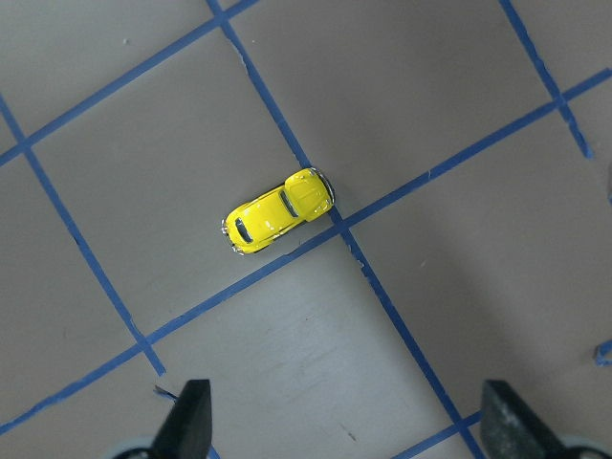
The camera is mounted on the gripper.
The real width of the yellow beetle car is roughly four centimetres.
